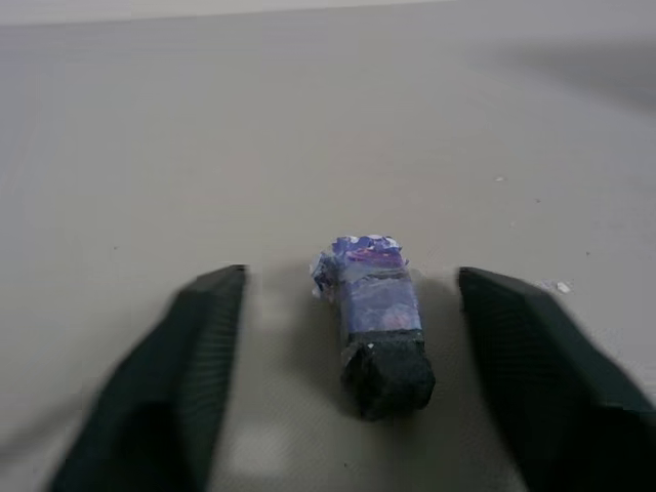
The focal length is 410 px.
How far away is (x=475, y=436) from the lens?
3.17 inches

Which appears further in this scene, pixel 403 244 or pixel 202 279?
pixel 403 244

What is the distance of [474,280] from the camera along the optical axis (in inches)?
3.79

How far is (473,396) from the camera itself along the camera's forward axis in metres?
0.087

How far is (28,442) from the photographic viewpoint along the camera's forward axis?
3.00 inches

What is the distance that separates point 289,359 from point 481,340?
0.142 feet

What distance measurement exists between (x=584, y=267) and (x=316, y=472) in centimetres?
9.1

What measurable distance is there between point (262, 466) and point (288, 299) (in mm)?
41

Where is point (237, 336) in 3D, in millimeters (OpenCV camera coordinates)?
(-20, 20, 91)

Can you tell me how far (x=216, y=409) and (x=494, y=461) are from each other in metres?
0.054

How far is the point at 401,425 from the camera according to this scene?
0.083 meters

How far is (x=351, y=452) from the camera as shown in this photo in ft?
0.260

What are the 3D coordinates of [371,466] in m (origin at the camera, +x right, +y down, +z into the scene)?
(0.009, 0.042, 0.077)

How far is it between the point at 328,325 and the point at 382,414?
2.8 cm

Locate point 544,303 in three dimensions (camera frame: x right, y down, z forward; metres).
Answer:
(0.041, 0.010, 0.074)

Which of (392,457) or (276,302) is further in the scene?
(276,302)

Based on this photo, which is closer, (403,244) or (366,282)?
(366,282)

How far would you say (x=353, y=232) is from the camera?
12.1 cm

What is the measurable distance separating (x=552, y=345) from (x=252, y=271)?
0.243 feet

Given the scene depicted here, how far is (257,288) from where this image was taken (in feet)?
0.351

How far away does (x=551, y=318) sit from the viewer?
70mm
